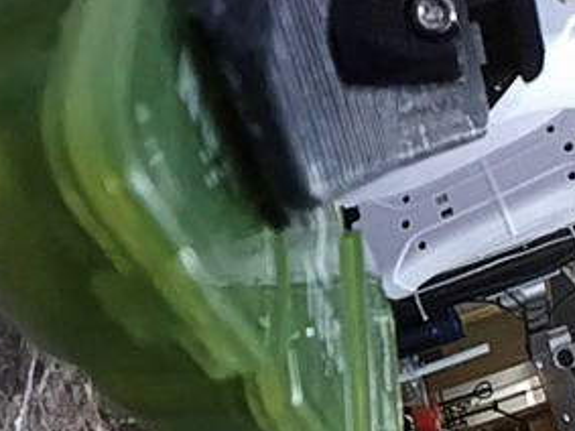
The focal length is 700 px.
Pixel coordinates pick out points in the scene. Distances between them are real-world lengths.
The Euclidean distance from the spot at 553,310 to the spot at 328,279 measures 95.0 cm.
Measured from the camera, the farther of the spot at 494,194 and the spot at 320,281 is the spot at 494,194.
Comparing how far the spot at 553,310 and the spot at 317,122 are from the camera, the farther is the spot at 553,310.
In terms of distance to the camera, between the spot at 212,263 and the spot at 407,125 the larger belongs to the spot at 407,125.
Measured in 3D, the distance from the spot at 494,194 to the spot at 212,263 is 42.3 cm.
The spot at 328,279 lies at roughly 7.5 cm from the camera.
